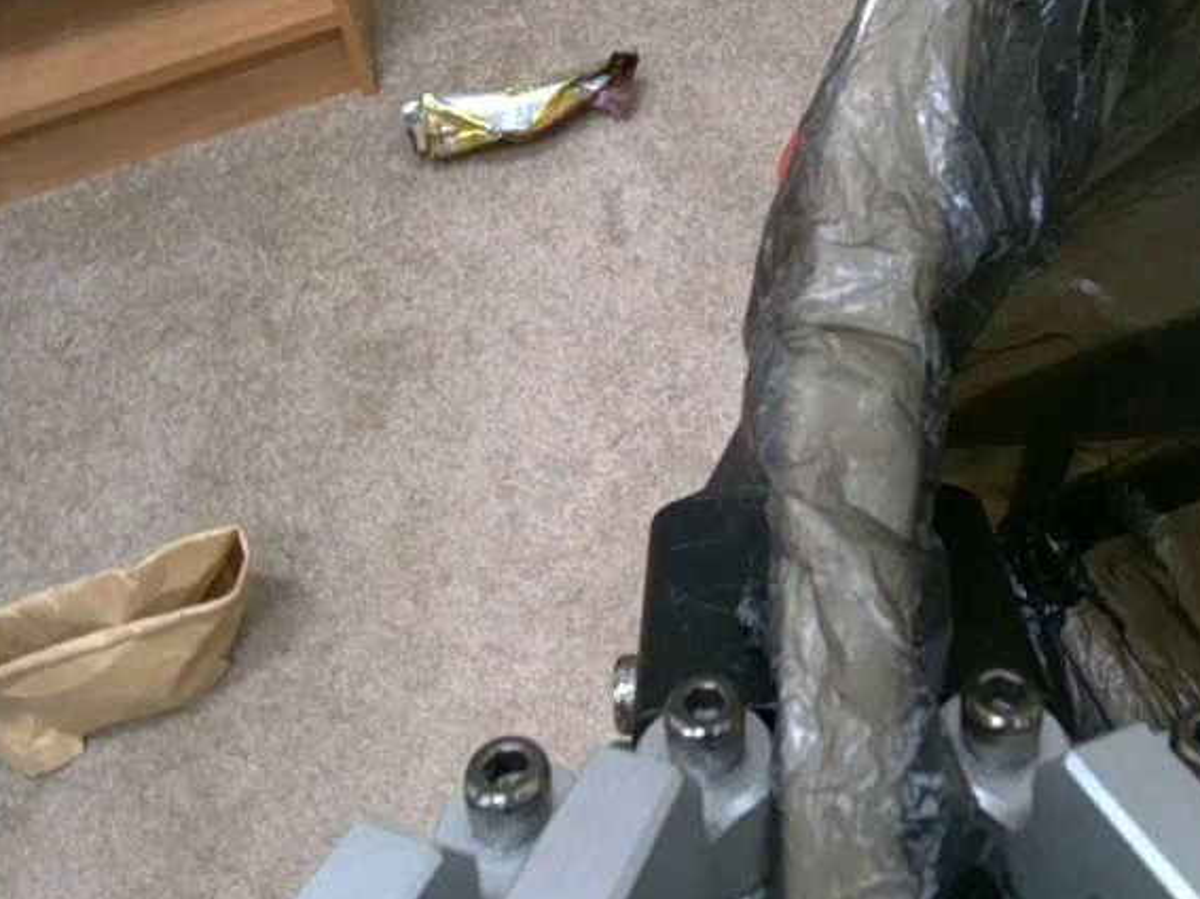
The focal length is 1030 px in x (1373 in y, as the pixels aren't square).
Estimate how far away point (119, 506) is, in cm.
76.6
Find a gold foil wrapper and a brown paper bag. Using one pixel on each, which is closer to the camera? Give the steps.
Gold foil wrapper: pixel (515, 106), depth ≈ 92.3 cm
Brown paper bag: pixel (77, 648), depth ≈ 62.7 cm
Compare the depths: 62.7 < 92.3
Answer: brown paper bag
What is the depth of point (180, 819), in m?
0.633
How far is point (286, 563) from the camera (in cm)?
72.2
